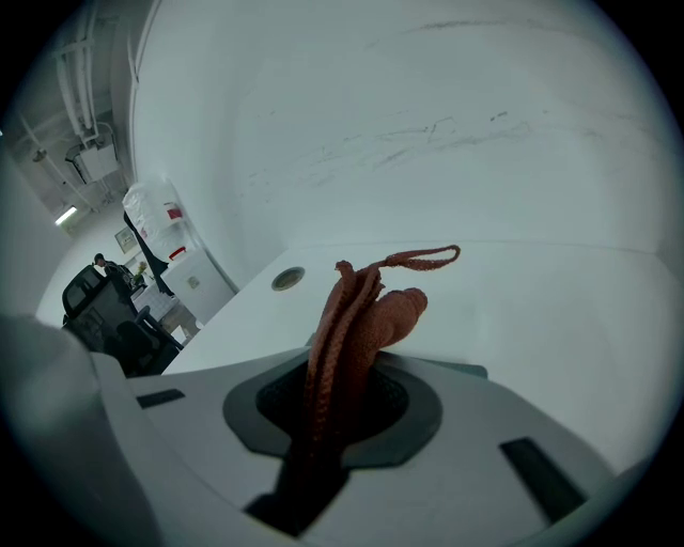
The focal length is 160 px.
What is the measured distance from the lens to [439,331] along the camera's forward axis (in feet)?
0.416

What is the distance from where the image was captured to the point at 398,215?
0.787 feet

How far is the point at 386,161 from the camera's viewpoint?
0.199 m

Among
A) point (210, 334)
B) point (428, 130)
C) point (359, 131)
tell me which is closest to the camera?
point (428, 130)

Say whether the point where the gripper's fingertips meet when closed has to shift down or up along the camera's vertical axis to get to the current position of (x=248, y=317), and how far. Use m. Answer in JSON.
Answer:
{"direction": "down", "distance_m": 0.024}

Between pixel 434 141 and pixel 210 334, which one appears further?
pixel 210 334

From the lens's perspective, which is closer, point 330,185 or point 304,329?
point 304,329

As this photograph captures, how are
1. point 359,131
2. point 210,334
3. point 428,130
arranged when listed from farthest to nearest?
point 210,334
point 359,131
point 428,130

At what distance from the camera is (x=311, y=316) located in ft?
0.640

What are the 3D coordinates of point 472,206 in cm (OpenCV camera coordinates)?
(18.2, -8.7, 17.9)

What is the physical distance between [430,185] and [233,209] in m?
0.516

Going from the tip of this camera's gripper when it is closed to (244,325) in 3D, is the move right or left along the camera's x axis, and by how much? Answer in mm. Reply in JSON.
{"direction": "left", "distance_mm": 143}

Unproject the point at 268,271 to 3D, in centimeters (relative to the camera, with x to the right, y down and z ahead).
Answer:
(-16.0, 0.5, 33.8)

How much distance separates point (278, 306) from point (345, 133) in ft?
0.909

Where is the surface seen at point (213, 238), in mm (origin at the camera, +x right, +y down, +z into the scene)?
(-606, -147, 640)

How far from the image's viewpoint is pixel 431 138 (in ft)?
0.508

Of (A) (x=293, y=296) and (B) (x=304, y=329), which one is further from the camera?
(A) (x=293, y=296)

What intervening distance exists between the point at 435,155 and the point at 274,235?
1.286 ft

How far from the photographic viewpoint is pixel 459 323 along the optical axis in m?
0.125

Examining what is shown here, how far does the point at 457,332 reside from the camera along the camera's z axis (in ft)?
0.389

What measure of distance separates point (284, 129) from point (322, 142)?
0.269ft

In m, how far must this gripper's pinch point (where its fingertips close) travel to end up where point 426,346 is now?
0.081

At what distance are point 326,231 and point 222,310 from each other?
0.262 m

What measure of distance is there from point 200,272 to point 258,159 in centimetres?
82.9

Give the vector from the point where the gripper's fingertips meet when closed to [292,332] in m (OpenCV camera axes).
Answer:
(-0.052, 0.023, 0.077)

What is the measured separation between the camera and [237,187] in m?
0.360

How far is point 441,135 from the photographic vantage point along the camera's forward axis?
0.480 feet
